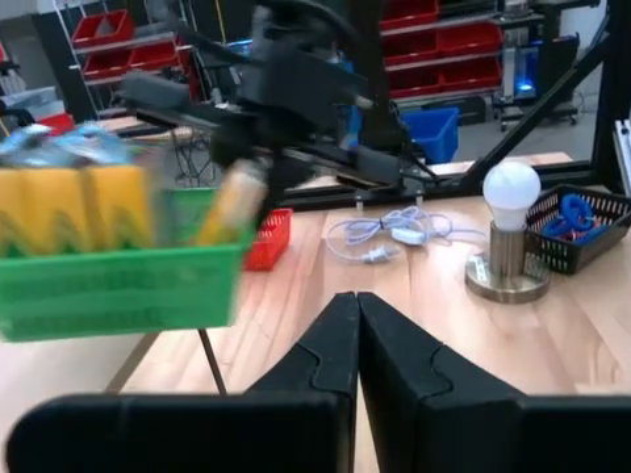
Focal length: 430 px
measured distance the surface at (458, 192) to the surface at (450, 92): 3.919 m
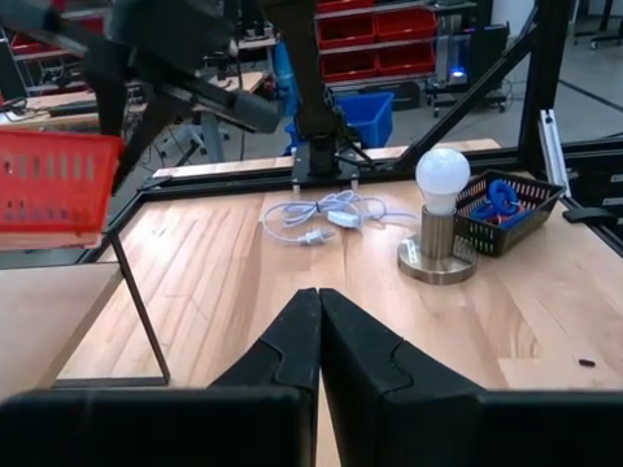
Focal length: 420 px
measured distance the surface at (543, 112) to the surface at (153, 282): 0.678 m
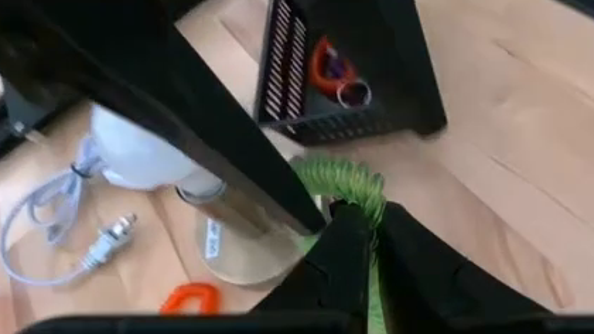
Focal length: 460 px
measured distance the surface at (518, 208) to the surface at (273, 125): 0.163 m
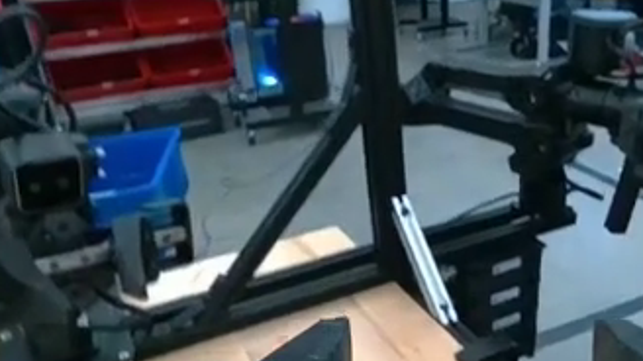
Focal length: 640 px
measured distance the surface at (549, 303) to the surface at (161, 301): 1.706 m
